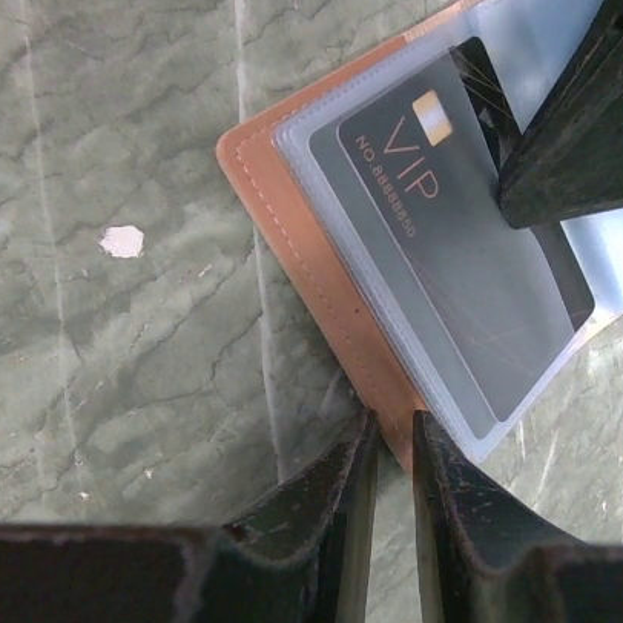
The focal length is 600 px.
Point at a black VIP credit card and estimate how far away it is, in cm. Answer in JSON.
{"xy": [425, 148], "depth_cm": 14.1}
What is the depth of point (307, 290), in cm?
13.5
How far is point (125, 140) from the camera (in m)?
0.117
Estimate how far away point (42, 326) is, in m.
0.113
